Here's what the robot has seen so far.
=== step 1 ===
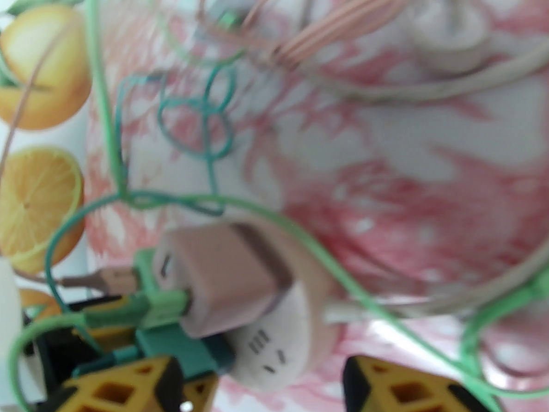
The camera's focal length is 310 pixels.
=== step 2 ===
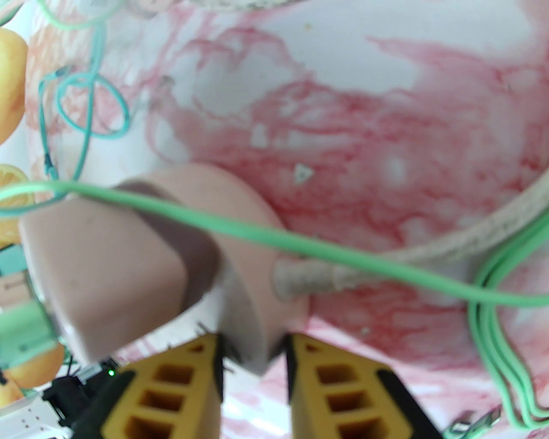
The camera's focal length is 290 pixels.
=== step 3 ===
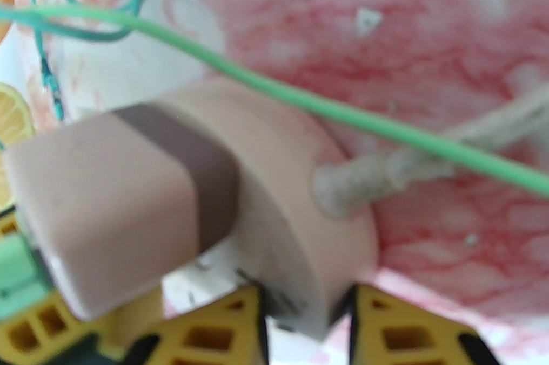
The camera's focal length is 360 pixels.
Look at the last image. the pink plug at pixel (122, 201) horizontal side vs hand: left
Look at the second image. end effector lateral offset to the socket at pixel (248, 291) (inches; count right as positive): -0.2
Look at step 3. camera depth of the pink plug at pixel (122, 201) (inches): 2.2
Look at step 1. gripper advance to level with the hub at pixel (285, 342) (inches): 1.5
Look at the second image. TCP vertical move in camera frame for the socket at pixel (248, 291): up
